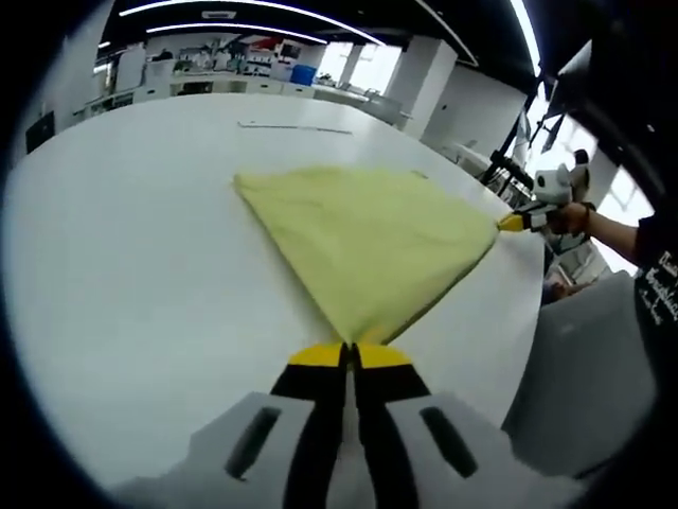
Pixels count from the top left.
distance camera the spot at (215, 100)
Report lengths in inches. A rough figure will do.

21 in

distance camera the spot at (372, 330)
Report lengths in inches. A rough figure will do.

6 in

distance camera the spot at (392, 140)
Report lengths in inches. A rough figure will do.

25 in

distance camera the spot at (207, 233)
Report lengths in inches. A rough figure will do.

6 in

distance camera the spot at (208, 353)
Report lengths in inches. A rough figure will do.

4 in

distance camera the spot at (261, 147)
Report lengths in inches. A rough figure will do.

12 in

